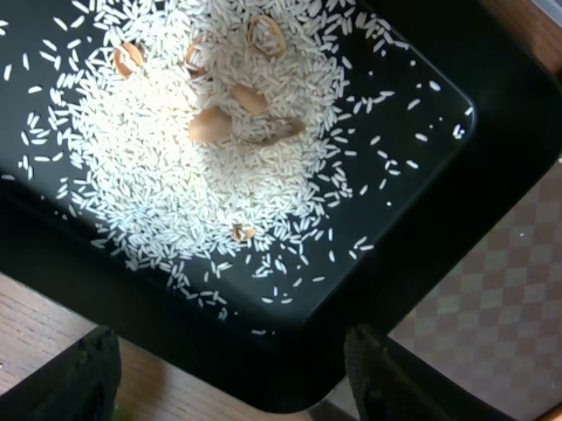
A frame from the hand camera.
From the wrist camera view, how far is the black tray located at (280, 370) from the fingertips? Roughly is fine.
5 inches.

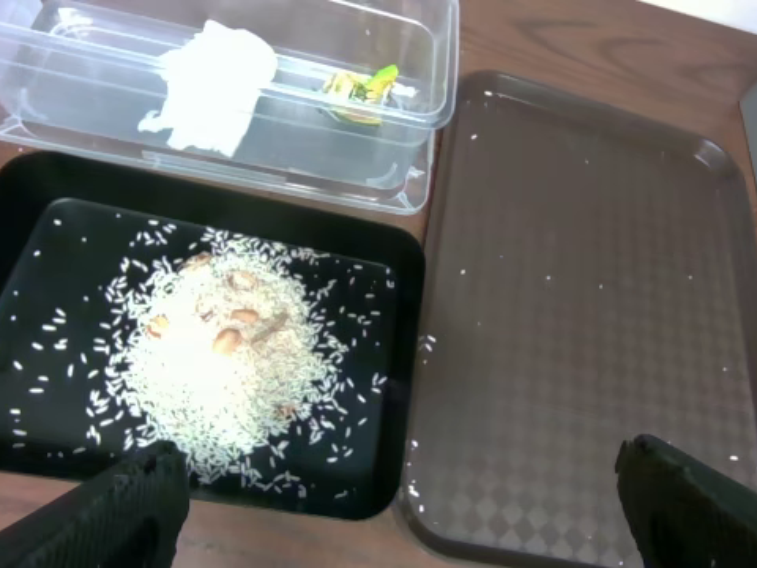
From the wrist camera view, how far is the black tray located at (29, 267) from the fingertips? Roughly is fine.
13 inches.

